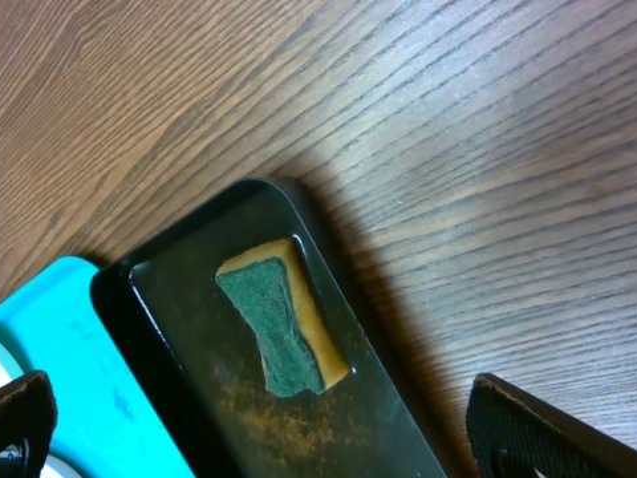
Query: What's the forward offset of the sponge at pixel 260,280 from the fingertips along the tool axis?
Result: 15 centimetres
